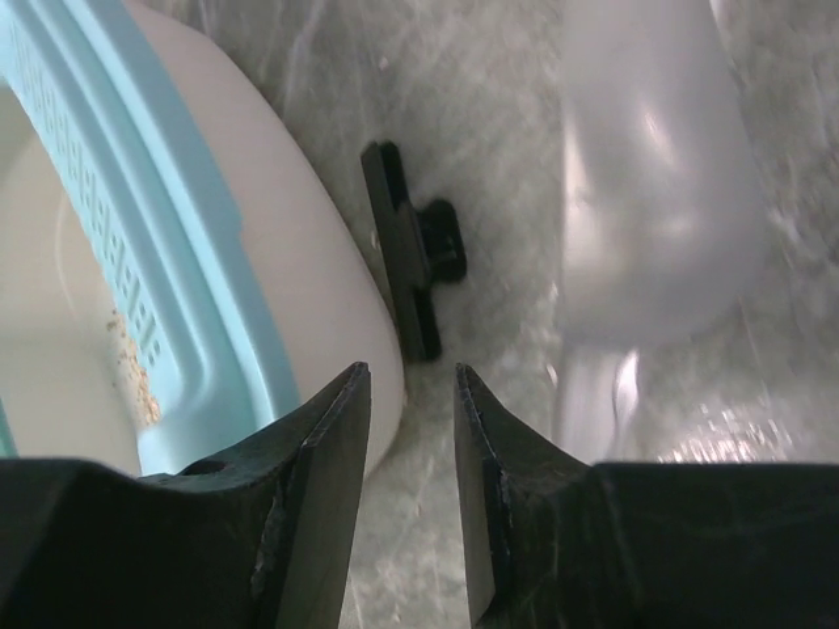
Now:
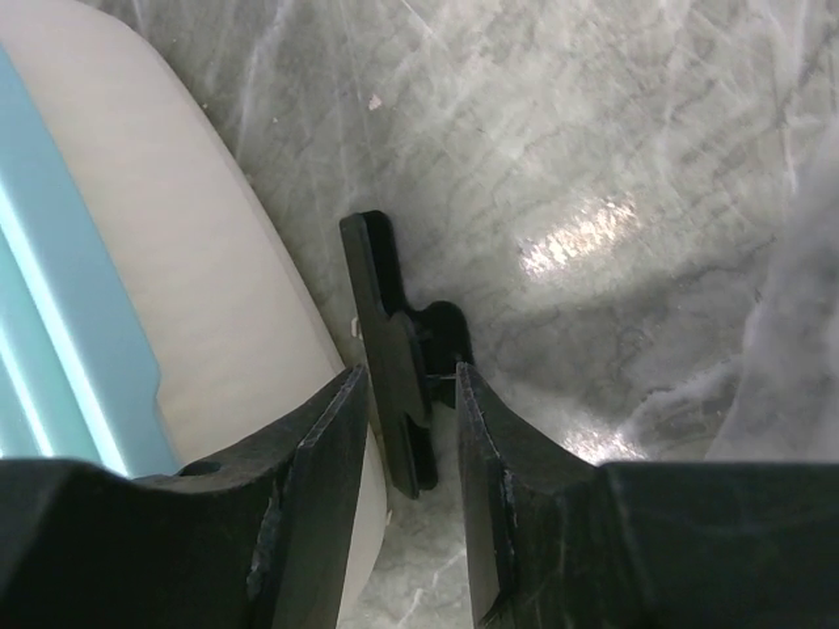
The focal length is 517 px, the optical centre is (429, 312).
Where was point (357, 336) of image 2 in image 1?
[376, 247]
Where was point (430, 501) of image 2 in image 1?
[437, 373]
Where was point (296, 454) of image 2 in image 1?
on the gripper
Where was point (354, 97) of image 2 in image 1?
[369, 62]
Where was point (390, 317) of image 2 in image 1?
[397, 211]
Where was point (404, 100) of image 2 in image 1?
[404, 56]
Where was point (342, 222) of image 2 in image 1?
[363, 157]
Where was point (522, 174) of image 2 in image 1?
[486, 92]
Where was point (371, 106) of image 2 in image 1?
[381, 66]
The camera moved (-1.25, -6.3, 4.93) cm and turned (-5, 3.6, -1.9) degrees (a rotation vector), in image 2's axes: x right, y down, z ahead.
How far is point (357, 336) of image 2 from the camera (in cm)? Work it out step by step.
Same point in image 1: (376, 247)
Lens distortion: small
Without the rotation = (376, 247) rotated by (5, -3.6, 1.9) degrees = (345, 197)
Parallax in y = 197 − 336 = -139 px
Pixels from centre = 197 − 312 = -115 px
Depth = (focal length × move down − pixels from centre × move ahead) ÷ parallax = (517 × (-6.3) − (-115) × 4.93) ÷ (-139) = (-3257.1 − (-566.95)) ÷ (-139) = -2690.15 ÷ (-139) = 19.4 cm
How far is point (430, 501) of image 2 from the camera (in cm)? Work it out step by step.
Same point in image 1: (437, 373)
Lens distortion: small
Without the rotation = (437, 373) rotated by (5, -3.6, 1.9) degrees = (403, 327)
Parallax in y = 327 − 501 = -174 px
Pixels from centre = 327 − 312 = 15 px
Depth = (focal length × move down − pixels from centre × move ahead) ÷ parallax = (517 × (-6.3) − 15 × 4.93) ÷ (-174) = (-3257.1 − 73.95) ÷ (-174) = -3331.05 ÷ (-174) = 19.1 cm
